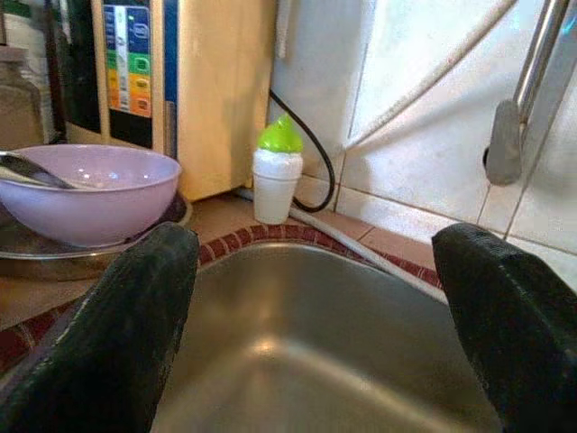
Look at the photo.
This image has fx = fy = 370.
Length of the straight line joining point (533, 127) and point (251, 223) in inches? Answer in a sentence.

That's roughly 11.3 in.

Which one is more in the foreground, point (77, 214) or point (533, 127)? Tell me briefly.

Should be point (77, 214).

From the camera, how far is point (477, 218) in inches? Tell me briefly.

14.9 in, roughly.

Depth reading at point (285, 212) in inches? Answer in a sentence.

The camera is 15.6 in from point (285, 212).

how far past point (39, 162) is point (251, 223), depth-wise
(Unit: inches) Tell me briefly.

By about 2.9 in.

